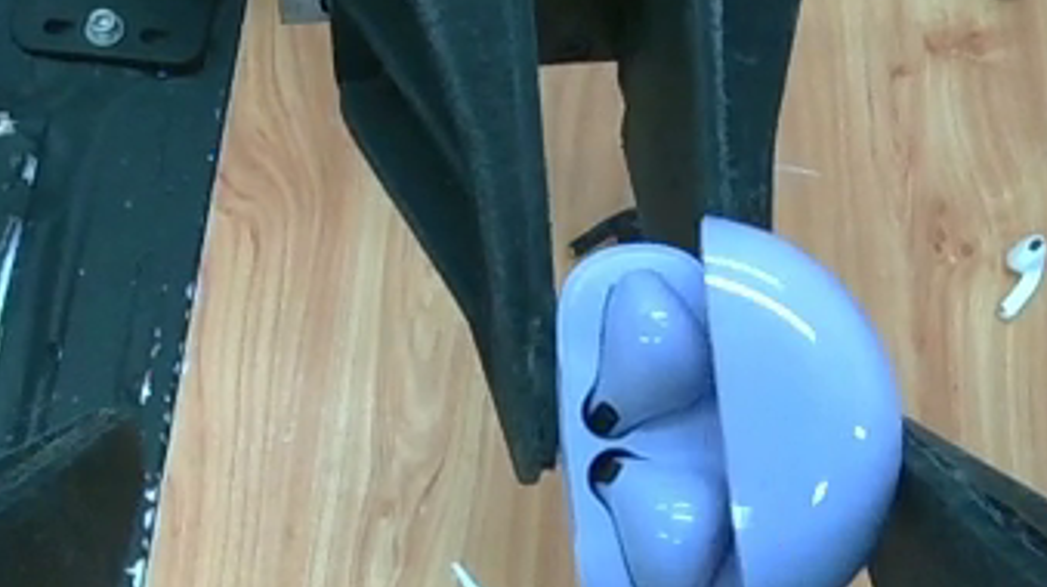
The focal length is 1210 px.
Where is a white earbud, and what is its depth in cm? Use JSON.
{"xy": [656, 366], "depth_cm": 13.3}
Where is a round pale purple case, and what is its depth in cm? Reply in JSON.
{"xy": [798, 421], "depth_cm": 12.5}
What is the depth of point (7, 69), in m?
0.436
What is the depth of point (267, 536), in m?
0.389
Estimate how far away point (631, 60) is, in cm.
19.3
